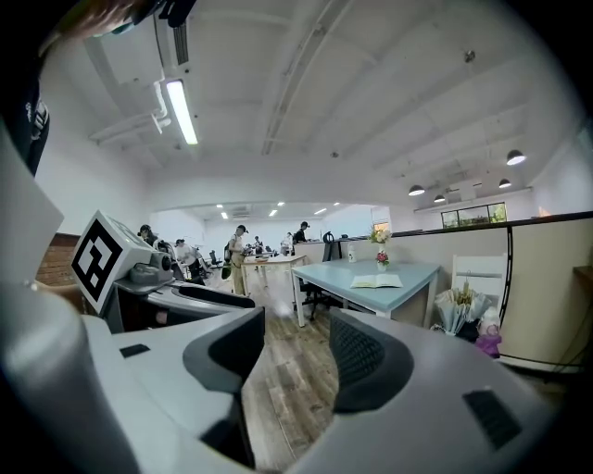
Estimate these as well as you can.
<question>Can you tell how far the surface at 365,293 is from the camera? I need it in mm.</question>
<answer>629 mm</answer>
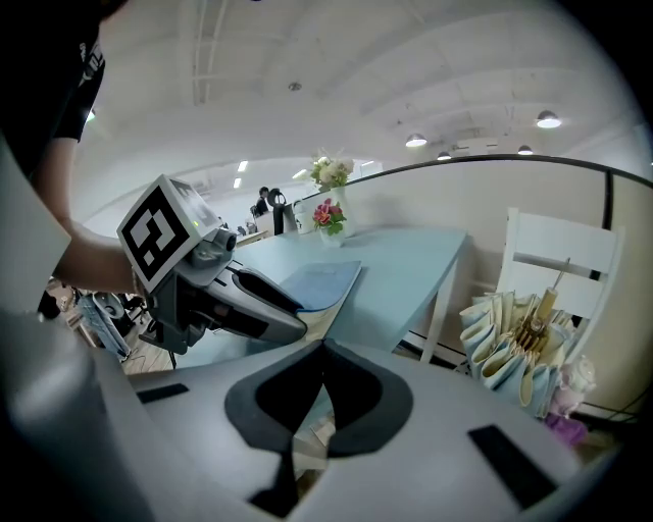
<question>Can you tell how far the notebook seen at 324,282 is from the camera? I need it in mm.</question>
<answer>269 mm</answer>
